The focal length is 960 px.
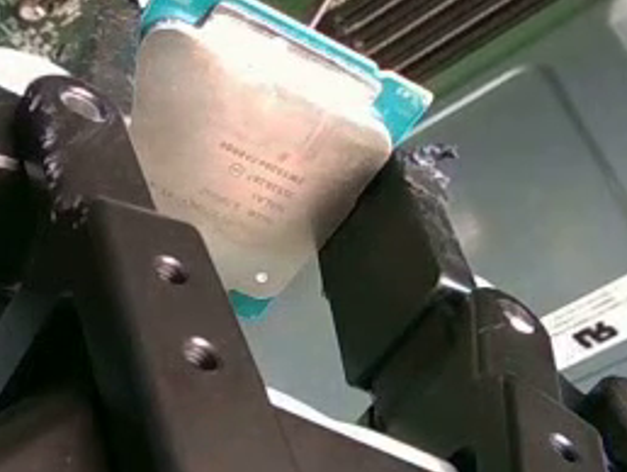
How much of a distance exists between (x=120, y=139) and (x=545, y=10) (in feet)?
0.713

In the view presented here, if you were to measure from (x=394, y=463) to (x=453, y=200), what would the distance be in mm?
198

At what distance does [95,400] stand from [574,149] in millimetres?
211

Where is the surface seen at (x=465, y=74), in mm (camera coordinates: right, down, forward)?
(47, -51, 308)

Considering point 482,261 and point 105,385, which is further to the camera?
point 482,261

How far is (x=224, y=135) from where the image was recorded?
0.453ft

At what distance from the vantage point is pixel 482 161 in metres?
0.286

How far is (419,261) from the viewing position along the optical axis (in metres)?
0.131

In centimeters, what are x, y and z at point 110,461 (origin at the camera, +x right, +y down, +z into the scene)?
(-1.6, 1.7, 7.4)

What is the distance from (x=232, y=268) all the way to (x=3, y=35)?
170mm

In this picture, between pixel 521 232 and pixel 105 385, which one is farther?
pixel 521 232

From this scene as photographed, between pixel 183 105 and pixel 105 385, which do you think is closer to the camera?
pixel 105 385

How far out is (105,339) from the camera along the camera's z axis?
79 mm

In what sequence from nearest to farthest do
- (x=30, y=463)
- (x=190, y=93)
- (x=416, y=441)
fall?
(x=30, y=463)
(x=416, y=441)
(x=190, y=93)

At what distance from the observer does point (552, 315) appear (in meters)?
0.237

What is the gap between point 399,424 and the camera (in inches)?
4.59

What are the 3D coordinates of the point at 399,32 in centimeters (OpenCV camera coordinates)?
(2.6, -6.2, 29.4)

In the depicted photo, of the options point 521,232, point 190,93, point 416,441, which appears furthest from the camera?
point 521,232

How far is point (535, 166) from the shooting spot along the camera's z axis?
272 mm

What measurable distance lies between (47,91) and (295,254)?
5.5 centimetres

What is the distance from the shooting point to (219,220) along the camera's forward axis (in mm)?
146

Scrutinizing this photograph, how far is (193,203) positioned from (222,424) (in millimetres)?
73

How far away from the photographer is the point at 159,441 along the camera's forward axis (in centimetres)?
7.0
